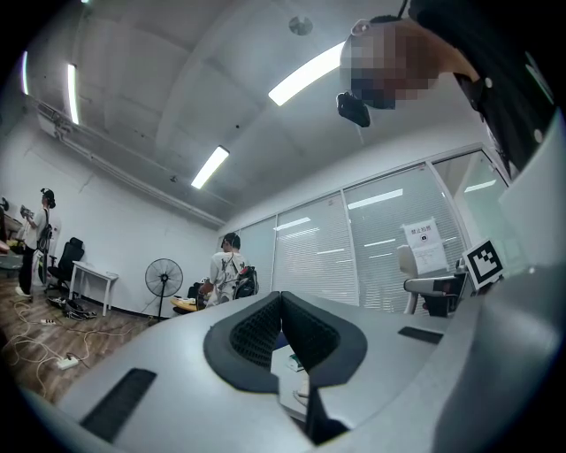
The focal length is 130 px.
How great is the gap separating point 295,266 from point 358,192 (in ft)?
3.84

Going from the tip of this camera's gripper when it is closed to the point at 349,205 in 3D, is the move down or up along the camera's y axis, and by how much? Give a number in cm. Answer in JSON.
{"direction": "up", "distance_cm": 28.9}

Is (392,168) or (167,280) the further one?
(167,280)

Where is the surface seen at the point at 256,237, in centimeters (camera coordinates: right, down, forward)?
(-40.7, 20.4, 233.8)

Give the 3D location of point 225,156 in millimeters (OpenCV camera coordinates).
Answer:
(-786, -1006, 1714)

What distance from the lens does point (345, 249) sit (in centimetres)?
128.5

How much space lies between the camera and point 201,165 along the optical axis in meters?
2.77

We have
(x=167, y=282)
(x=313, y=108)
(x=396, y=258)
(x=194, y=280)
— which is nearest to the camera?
(x=396, y=258)

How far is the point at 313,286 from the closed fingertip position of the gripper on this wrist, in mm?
1430

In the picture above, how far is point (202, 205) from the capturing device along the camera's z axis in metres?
3.39

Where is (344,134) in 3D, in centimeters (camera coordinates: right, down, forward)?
(108.4, -153.3, 186.0)

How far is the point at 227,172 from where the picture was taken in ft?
9.52

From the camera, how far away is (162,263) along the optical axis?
6.910ft

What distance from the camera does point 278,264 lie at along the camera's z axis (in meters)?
1.80

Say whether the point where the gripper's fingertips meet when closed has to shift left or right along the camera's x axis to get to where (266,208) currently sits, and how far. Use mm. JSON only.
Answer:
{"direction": "left", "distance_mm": 254}

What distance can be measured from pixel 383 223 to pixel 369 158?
911 millimetres

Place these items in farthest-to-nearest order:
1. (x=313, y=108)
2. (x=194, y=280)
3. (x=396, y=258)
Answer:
(x=194, y=280) > (x=313, y=108) > (x=396, y=258)

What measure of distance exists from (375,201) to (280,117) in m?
1.91

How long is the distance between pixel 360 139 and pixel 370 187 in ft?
2.52

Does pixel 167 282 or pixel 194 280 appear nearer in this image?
pixel 167 282

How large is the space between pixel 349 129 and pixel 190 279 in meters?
4.45

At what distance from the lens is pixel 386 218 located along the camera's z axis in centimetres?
111.1

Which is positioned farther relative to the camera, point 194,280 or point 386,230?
point 194,280

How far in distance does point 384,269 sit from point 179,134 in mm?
3891

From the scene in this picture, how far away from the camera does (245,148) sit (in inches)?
93.46

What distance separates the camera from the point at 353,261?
1.19 m

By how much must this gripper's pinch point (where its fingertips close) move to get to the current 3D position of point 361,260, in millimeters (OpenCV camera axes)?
(770, 277, 1032)
